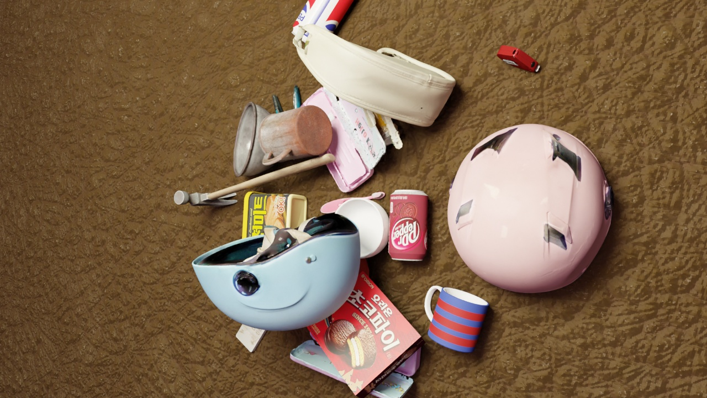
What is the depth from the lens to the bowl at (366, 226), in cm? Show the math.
Edges: (349, 198), (379, 253)
Actual span parallel to the image plane ≈ 10.8 cm
Span in pixels = sqrt((379 - 349)^2 + (253 - 198)^2) = 63 px
Focal length ≈ 510 px
Distance from the camera = focal length * actual span / span in pixels = 510 * 10.8 / 63 = 87.4 cm
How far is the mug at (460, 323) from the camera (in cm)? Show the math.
Edges: (424, 304), (482, 323)
Actual span parallel to the image plane ≈ 9.8 cm
Span in pixels = sqrt((482 - 424)^2 + (323 - 304)^2) = 61 px
Distance from the camera = focal length * actual span / span in pixels = 510 * 9.8 / 61 = 81.9 cm
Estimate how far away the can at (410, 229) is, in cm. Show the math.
Edges: (409, 189), (406, 261)
Actual span parallel to the image plane ≈ 11.9 cm
Span in pixels = sqrt((409 - 406)^2 + (261 - 189)^2) = 72 px
Distance from the camera = focal length * actual span / span in pixels = 510 * 11.9 / 72 = 84.3 cm
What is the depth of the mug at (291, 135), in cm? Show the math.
Edges: (258, 141), (331, 126)
Actual span parallel to the image plane ≈ 13.1 cm
Span in pixels = sqrt((331 - 258)^2 + (141 - 126)^2) = 75 px
Distance from the camera = focal length * actual span / span in pixels = 510 * 13.1 / 75 = 89.1 cm
